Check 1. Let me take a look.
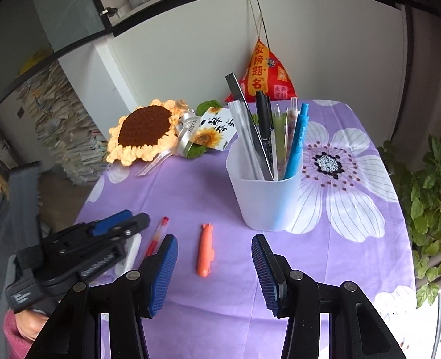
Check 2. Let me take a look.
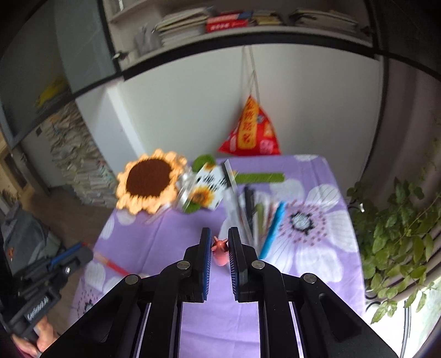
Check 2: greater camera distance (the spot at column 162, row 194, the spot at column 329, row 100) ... spot at column 329, row 100
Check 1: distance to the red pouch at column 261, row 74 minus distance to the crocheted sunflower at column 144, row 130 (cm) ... 9
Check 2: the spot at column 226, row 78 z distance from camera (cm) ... 48
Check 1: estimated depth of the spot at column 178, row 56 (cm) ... 53
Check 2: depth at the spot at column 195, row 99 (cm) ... 55
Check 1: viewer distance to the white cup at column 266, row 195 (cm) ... 16
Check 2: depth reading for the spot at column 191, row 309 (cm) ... 22
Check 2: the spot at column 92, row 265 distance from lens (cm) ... 29
